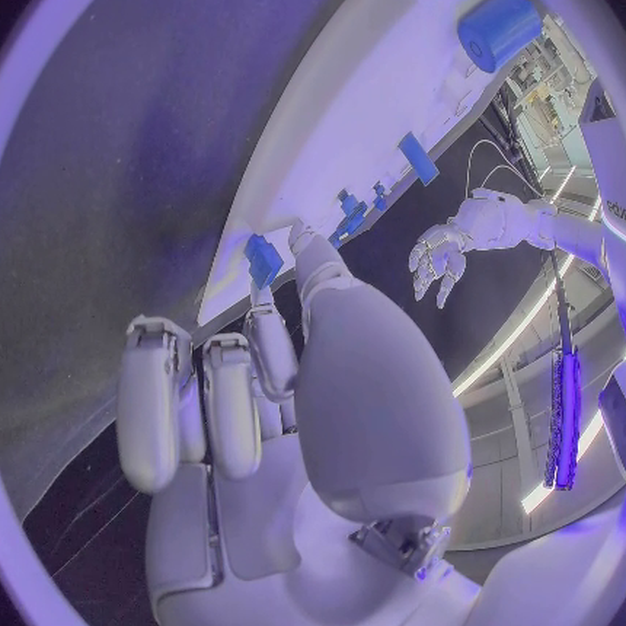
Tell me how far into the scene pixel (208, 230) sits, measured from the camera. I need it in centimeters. ~8.8 cm
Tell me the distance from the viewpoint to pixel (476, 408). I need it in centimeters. ~208.0 cm
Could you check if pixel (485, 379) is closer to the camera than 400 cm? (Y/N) Y
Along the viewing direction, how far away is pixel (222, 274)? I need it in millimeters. ~130 mm
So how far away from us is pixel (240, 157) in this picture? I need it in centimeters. ~6.8 cm
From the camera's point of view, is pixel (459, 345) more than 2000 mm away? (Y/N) N
